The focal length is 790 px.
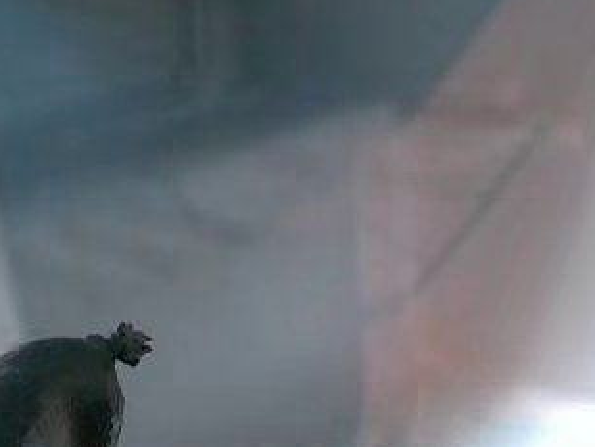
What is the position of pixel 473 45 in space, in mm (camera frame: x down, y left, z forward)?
(-96, -95, 428)

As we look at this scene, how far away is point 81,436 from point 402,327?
17.34 inches

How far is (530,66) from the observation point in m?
0.41

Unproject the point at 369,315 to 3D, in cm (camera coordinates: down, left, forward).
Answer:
(6.0, -4.7, 50.0)

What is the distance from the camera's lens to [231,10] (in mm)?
538

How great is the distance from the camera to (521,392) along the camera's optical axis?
1.540 feet

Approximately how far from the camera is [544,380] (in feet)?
1.52

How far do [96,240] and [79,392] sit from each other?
0.891ft

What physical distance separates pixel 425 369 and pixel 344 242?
0.11m

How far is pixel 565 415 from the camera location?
0.45 metres

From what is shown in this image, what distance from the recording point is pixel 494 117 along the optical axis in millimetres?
433

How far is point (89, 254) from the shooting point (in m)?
0.35

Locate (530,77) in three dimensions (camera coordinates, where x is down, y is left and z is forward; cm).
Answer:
(-7.6, -12.2, 41.3)

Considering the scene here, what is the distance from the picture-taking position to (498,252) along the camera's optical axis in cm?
46.1

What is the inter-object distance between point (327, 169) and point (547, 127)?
12.0 centimetres

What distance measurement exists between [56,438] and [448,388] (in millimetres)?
435

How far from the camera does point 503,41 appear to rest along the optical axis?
416 mm

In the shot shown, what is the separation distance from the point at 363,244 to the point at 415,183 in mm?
49
